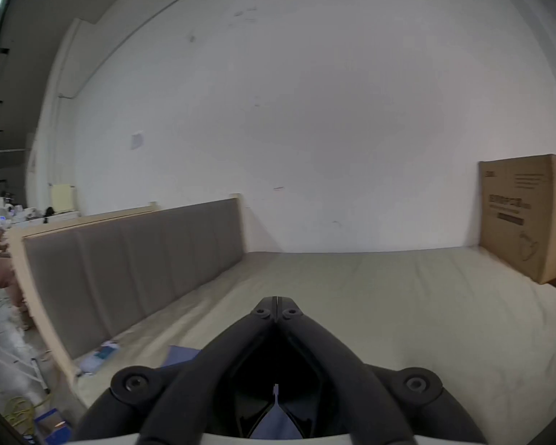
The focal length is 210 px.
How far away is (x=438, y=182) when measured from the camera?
2.975ft

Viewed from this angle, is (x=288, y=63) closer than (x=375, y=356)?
No

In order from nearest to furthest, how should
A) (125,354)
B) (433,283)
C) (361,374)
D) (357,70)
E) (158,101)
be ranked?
(361,374) → (125,354) → (433,283) → (357,70) → (158,101)

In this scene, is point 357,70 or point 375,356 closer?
point 375,356

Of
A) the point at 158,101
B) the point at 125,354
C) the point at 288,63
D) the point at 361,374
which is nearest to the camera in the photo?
the point at 361,374

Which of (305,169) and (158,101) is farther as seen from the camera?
(158,101)

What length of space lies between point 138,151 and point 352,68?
1.88 metres

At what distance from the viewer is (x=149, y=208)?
1475mm

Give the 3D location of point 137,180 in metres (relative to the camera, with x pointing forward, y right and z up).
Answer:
(1.617, -1.337, 0.385)

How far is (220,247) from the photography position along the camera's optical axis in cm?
103.8

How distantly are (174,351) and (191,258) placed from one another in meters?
0.45

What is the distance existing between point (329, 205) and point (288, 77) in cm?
83.6

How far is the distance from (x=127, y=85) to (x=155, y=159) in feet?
3.62

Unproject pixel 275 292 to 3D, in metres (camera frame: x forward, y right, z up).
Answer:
(0.763, -0.008, -0.270)

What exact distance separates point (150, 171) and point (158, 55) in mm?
1191

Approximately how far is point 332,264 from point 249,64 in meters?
1.37

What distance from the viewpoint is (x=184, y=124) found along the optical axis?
52.91 inches

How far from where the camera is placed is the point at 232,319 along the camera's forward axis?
1.942ft

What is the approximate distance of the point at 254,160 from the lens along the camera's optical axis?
48.54 inches

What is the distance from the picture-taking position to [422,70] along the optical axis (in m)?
0.78

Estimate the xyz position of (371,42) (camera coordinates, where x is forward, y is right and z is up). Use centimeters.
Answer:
(83.8, 58.3, 109.1)

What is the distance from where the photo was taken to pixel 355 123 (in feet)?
3.29

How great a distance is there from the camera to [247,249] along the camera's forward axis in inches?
52.94
